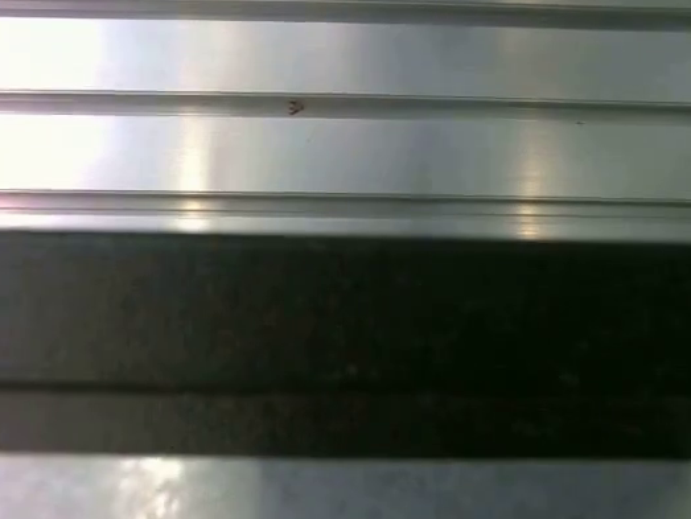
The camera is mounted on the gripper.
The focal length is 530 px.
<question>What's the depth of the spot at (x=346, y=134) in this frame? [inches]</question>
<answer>8.1 in</answer>
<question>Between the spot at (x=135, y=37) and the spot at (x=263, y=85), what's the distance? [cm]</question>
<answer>5.5 cm</answer>
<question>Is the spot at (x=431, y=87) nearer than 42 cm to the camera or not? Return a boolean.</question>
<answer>true</answer>
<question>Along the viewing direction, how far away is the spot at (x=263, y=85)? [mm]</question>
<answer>206 mm</answer>
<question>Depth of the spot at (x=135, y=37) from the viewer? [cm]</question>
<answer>20.7 cm</answer>
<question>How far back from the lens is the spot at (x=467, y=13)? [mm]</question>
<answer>211 mm</answer>
